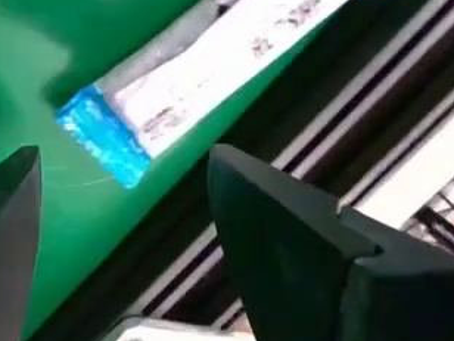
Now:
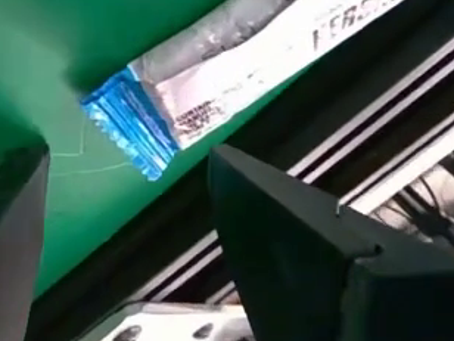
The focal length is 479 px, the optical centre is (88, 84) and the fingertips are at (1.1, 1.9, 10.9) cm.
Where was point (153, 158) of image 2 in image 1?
[127, 166]
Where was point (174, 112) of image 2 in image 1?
[137, 121]
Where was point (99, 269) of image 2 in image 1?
[99, 286]
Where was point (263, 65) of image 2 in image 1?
[209, 75]
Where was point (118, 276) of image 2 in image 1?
[117, 293]
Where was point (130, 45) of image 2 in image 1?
[93, 63]
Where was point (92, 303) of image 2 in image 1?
[94, 319]
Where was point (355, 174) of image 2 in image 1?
[353, 176]
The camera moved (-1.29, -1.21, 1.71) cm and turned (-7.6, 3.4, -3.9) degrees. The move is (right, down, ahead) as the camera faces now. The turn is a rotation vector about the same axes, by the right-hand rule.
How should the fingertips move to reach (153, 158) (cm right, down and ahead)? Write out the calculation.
In image 1: (127, 166)
Lens distortion: small
Without the rotation = (127, 166) rotated by (7.6, -3.4, 3.9) degrees = (95, 103)
Parallax in x = 95 - 153 = -58 px
Pixels from centre = 95 - 88 = 7 px
Depth = (focal length × move right - pixels from centre × move ahead) / parallax = (479 × (-1.29) - 7 × 1.71) / (-58) = (-617.91 - 11.97) / (-58) = -629.88 / (-58) = 10.9 cm
Right of the camera = (x - centre x) × depth / focal length = (153 - 88) × 10.9 / 479 = 1.5 cm
Down from the camera = (y - centre y) × depth / focal length = (158 - 84) × 10.9 / 479 = 1.7 cm
From the fingertips = (right, down, depth) - fingertips = (1.5, 1.7, 10.9) - (1.1, 1.9, 10.9) = (0.4, -0.2, 0.0) cm
Between the fingers? yes
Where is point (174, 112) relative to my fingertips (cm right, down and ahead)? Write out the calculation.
In image 1: (137, 121)
Lens distortion: small
Without the rotation = (137, 121) rotated by (7.6, -3.4, 3.9) degrees = (108, 60)
Parallax in x = 108 - 174 = -66 px
Pixels from centre = 108 - 88 = 20 px
Depth = (focal length × move right - pixels from centre × move ahead) / parallax = (479 × (-1.29) - 20 × 1.71) / (-66) = (-617.91 - 34.2) / (-66) = -652.11 / (-66) = 9.9 cm
Right of the camera = (x - centre x) × depth / focal length = (174 - 88) × 9.9 / 479 = 1.8 cm
Down from the camera = (y - centre y) × depth / focal length = (112 - 84) × 9.9 / 479 = 0.6 cm
From the fingertips = (right, down, depth) - fingertips = (1.8, 0.6, 9.9) - (1.1, 1.9, 10.9) = (0.7, -1.3, -1.0) cm
Between the fingers? maybe
